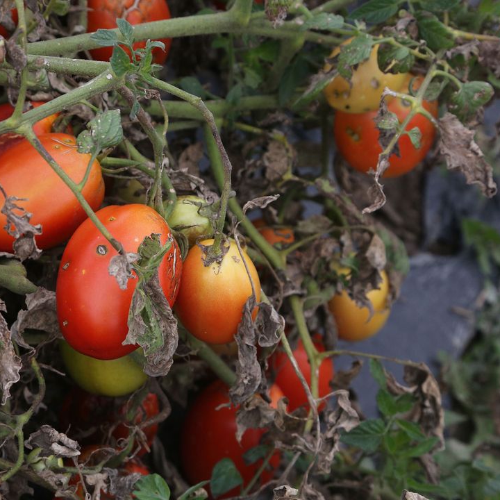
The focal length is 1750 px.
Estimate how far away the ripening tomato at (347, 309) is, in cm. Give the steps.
Edges: (330, 312), (389, 281)
Real size ≈ 3.7 cm
Size in the image = sqrt((389 - 330)^2 + (312 - 281)^2) = 67 px
Distance = focal length * real size / size in the image = 1750 * 3.7 / 67 = 96.6 cm
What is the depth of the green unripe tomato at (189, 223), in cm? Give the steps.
Edges: (190, 195), (190, 245)
Real size ≈ 2.3 cm
Size in the image = 245 - 195 = 50 px
Distance = focal length * real size / size in the image = 1750 * 2.3 / 50 = 80.5 cm
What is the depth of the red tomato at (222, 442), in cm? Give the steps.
Edges: (209, 384), (208, 479)
Real size ≈ 5.0 cm
Size in the image = sqrt((209 - 208)^2 + (479 - 384)^2) = 95 px
Distance = focal length * real size / size in the image = 1750 * 5.0 / 95 = 92.1 cm
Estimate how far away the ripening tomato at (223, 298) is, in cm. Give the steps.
Edges: (213, 238), (213, 345)
Real size ≈ 4.9 cm
Size in the image = 345 - 238 = 107 px
Distance = focal length * real size / size in the image = 1750 * 4.9 / 107 = 80.1 cm
